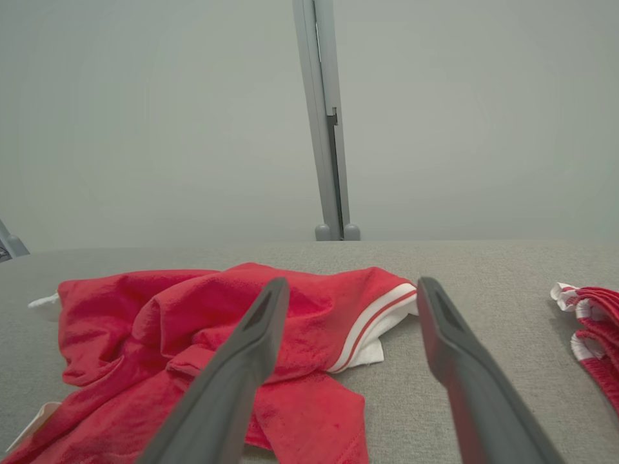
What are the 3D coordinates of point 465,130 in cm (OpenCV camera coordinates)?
(31.0, -20.3, 62.2)

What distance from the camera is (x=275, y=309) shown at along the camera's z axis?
90 mm

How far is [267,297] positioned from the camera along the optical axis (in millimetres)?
95

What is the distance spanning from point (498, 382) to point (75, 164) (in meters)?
1.044

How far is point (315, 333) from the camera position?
206 millimetres

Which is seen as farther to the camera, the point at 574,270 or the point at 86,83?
the point at 86,83

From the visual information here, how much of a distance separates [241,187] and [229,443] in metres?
0.772

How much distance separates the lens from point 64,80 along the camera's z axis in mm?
768

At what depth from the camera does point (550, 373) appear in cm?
21.3

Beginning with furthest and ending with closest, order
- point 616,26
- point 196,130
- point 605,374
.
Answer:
point 196,130, point 616,26, point 605,374

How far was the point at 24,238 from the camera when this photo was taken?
1.049m

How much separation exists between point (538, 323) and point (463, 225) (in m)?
0.494

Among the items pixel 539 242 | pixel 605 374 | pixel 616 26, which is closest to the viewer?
pixel 605 374

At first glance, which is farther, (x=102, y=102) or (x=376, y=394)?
(x=102, y=102)

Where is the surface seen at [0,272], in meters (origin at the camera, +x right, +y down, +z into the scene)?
(-0.485, 0.065, 0.533)

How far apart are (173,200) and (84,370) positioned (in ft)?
2.232

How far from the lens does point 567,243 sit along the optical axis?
0.387 m

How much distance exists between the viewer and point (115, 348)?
255 millimetres

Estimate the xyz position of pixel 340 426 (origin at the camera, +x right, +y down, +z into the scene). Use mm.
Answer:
(18, 119, 184)

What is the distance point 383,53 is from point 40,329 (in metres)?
0.652

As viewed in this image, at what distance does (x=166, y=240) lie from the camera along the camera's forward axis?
93.4 centimetres

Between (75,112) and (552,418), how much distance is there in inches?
39.81

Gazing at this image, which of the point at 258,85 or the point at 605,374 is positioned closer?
the point at 605,374
